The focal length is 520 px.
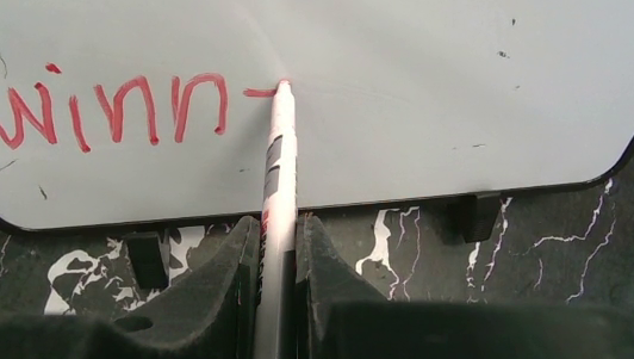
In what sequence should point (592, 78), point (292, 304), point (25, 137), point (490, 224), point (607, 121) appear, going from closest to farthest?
point (292, 304), point (25, 137), point (592, 78), point (607, 121), point (490, 224)

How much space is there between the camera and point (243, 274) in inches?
4.02

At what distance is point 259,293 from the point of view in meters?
0.118

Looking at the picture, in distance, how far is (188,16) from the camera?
166 millimetres

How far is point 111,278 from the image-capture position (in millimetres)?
241

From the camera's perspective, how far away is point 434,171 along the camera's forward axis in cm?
23.5

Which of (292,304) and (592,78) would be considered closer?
(292,304)

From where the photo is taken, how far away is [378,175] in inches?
9.07

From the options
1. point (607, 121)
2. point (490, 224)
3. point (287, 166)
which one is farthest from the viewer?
point (490, 224)

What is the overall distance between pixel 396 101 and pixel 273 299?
113 mm

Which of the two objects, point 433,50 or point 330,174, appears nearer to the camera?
point 433,50

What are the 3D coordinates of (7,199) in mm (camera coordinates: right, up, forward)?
(-123, -8, 202)

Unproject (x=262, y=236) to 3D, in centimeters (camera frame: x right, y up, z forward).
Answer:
(-1.4, -1.5, 13.6)

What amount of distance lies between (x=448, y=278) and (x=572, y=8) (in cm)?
14.4

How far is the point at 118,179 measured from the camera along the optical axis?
209 millimetres

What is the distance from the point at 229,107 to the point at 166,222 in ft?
0.225

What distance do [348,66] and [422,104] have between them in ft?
0.122

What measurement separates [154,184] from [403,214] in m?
0.130

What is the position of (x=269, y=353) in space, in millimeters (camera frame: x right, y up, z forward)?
(-9, -34, 102)

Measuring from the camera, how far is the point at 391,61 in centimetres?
19.0

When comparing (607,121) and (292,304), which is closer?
(292,304)

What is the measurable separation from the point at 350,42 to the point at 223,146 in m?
0.065

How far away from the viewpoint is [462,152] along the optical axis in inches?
9.01
